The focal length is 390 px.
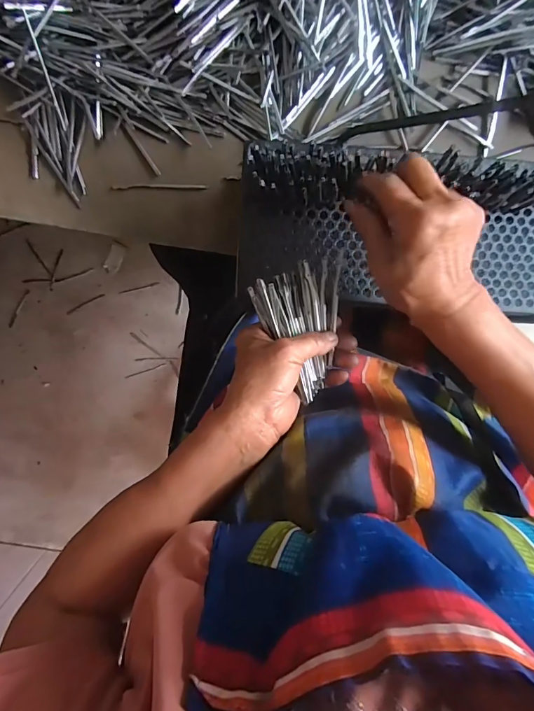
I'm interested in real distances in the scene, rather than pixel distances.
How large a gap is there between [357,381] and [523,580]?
0.853ft

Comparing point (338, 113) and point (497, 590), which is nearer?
point (497, 590)

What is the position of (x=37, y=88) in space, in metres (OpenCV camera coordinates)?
(-0.244, -0.284, 0.416)

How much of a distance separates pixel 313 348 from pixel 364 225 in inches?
4.09

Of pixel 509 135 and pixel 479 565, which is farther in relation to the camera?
pixel 509 135

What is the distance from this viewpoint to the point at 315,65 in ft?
1.388

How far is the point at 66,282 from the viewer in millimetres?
940

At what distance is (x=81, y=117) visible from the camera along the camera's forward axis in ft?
1.409

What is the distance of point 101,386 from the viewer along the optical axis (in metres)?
0.979

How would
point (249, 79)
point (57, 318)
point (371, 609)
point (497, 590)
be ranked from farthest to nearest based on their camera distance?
point (57, 318)
point (249, 79)
point (497, 590)
point (371, 609)

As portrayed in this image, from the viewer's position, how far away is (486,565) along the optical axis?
201 millimetres

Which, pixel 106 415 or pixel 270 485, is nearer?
pixel 270 485

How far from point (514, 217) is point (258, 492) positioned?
0.360m

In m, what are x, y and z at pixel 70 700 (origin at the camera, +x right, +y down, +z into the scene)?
(-0.101, 0.177, 0.201)

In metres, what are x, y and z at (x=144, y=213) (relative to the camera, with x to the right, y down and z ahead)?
(-0.141, -0.163, 0.449)

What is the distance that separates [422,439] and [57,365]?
903mm

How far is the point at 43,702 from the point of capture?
0.670 feet

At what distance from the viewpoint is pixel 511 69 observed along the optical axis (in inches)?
17.08

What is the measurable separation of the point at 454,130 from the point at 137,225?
1.251ft

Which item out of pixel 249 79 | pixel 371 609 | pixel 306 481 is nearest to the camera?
pixel 371 609

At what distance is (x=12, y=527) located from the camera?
1.019 m

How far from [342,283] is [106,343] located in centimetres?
75.5

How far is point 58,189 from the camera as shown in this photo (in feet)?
1.454
